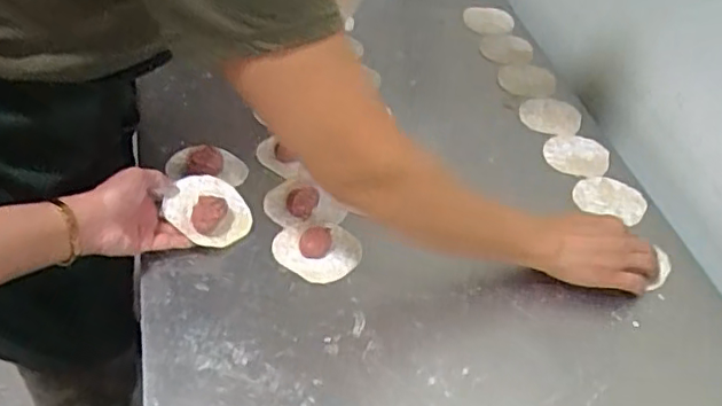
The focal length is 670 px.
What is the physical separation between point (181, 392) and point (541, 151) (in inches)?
20.95

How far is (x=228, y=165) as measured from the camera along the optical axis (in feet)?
2.555

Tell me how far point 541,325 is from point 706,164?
0.299 m

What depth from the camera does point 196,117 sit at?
0.893 metres

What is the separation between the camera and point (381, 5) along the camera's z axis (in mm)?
1114

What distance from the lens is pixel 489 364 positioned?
24.76 inches

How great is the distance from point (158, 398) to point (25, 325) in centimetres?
29.8

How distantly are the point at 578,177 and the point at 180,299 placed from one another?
0.498 meters

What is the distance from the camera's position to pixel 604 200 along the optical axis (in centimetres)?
81.2

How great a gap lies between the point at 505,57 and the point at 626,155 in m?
0.230

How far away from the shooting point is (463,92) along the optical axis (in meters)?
0.958

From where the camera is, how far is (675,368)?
2.164 ft

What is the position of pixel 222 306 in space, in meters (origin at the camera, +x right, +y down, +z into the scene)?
(-0.132, 0.099, 0.642)

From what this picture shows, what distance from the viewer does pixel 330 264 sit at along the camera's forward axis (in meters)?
0.690

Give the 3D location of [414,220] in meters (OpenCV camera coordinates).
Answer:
(0.046, 0.015, 0.575)

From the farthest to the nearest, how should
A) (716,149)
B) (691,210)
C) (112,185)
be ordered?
1. (691,210)
2. (716,149)
3. (112,185)

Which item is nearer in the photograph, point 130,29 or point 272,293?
point 130,29

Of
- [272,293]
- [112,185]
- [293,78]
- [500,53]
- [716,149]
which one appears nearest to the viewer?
[293,78]

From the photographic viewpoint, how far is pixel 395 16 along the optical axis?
107.1 cm

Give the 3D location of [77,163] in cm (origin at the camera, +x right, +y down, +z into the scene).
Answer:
(-28.6, -4.0, 67.5)

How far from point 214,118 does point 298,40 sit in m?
0.431

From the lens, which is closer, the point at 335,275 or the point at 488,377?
the point at 488,377

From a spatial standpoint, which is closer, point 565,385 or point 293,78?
point 293,78
